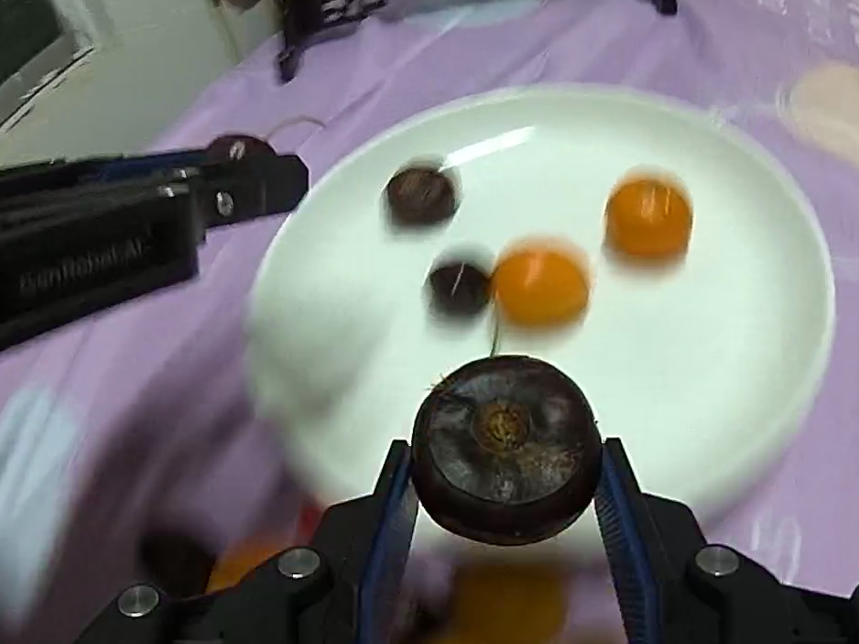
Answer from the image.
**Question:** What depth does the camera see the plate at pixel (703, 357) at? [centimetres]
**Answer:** 22.0 centimetres, roughly.

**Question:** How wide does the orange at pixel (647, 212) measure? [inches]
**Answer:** The orange at pixel (647, 212): about 1.5 inches.

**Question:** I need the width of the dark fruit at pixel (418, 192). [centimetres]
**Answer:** About 3.7 centimetres, judging by the image.

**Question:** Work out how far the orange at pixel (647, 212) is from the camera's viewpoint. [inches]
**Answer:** Estimated at 9.1 inches.

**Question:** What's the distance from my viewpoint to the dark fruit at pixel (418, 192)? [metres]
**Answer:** Around 0.278 metres.

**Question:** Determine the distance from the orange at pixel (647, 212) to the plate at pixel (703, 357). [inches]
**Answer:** About 2.6 inches, straight-line.

